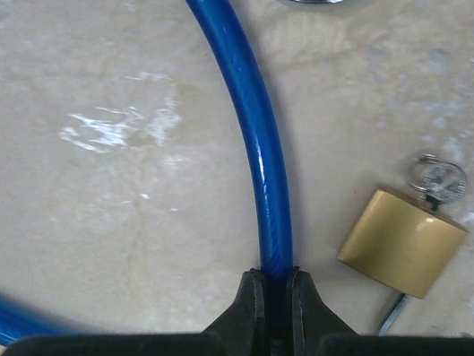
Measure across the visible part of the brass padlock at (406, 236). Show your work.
Physical size ≈ 5.1 cm
Opposite edges: (379, 281), (451, 163)
Size in pixels = sqrt((451 - 379)^2 + (281 - 163)^2) = 138 px
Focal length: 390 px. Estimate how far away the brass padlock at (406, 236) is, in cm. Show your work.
Distance from the camera = focal length * physical size / size in pixels = 390 * 5.1 / 138 = 14.4 cm
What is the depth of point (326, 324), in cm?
8.9
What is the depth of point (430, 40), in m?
0.132
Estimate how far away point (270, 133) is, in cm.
13.5
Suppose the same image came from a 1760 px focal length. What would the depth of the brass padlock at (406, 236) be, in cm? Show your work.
Distance from the camera = focal length * physical size / size in pixels = 1760 * 5.1 / 138 = 65.0 cm
